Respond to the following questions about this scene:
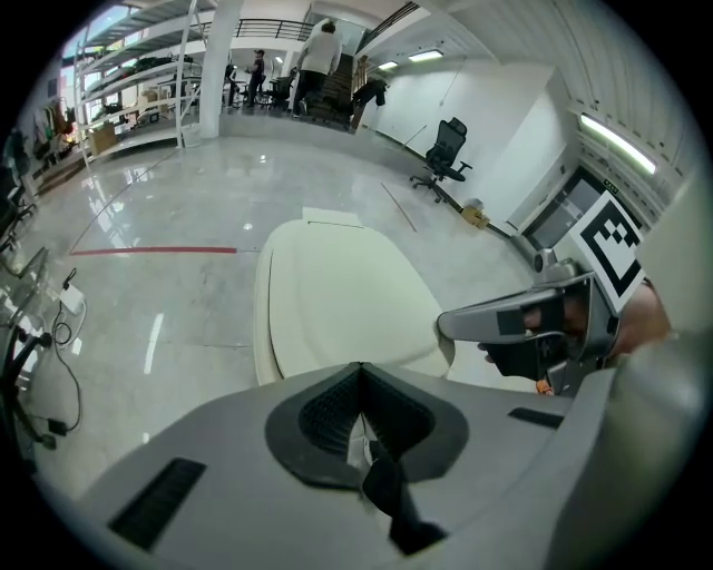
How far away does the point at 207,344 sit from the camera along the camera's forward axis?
386 millimetres

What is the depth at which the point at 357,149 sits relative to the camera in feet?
6.930

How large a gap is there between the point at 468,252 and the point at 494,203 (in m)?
1.733

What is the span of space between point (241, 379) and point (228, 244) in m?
0.540

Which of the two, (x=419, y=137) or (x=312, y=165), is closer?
(x=312, y=165)

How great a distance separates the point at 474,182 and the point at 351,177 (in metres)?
1.862

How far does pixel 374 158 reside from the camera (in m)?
2.256

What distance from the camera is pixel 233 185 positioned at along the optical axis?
85.6 cm

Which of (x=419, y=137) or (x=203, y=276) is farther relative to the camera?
(x=419, y=137)

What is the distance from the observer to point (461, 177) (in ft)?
5.984

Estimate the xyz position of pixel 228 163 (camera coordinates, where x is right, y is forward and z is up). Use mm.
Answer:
(-1085, 1026, 1017)

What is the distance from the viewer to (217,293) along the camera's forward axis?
1.576 ft

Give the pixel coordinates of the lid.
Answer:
(335, 295)

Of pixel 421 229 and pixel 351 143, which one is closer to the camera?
pixel 421 229

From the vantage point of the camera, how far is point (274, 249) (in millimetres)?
173

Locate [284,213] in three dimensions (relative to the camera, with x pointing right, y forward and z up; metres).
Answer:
(-0.400, 0.841, 0.385)

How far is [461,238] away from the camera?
1.572 metres

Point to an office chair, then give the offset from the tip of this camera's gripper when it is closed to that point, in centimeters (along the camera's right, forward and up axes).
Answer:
(446,150), offset (124.8, 173.5, 193.2)

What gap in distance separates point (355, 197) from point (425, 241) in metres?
0.637
